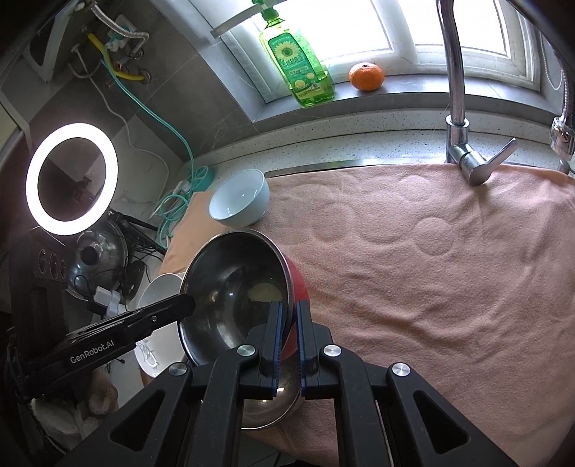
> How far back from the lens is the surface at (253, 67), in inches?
17.1 inches.
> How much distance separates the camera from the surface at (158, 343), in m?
0.322 metres.
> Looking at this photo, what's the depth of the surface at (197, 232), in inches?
17.7 inches.
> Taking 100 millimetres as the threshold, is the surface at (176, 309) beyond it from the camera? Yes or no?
Yes.
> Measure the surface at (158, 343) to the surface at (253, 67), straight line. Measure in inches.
26.4 inches.
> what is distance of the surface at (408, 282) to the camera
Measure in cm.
22.2 centimetres.
